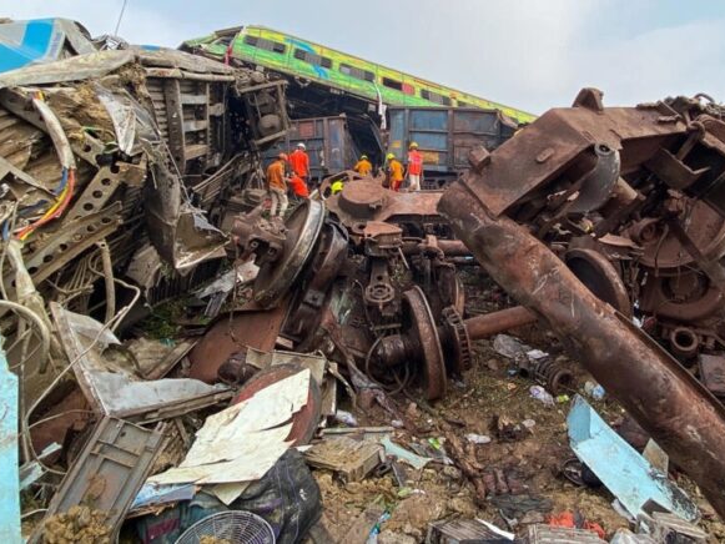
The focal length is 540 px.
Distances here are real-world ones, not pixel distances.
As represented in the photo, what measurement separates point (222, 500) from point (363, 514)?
77 cm

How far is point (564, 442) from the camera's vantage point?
12.0 feet

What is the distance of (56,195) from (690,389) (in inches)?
132

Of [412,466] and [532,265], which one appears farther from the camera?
[412,466]

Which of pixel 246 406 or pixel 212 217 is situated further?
pixel 212 217

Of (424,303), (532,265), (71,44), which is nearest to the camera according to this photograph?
(532,265)

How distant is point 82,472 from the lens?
235 centimetres

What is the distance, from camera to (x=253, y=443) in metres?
2.82

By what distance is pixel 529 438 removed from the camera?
3.70 m

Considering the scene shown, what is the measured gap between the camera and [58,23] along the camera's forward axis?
495 cm

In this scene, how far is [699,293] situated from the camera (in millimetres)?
4694

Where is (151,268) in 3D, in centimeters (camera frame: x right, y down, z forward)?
(-184, -3, 466)

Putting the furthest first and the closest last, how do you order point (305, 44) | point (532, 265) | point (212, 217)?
point (305, 44) > point (212, 217) > point (532, 265)

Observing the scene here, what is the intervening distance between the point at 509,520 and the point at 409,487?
1.82 ft

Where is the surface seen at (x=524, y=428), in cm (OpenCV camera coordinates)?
(114, 110, 379)

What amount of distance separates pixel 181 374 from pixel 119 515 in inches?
89.4

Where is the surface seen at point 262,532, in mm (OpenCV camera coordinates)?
(-416, 1082, 2232)

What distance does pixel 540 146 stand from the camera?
179 cm

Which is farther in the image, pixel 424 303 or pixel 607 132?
pixel 424 303

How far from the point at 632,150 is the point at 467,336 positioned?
2.26 metres

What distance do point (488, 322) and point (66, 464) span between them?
9.96ft

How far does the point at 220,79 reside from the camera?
6455mm

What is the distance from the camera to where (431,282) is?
16.2 ft
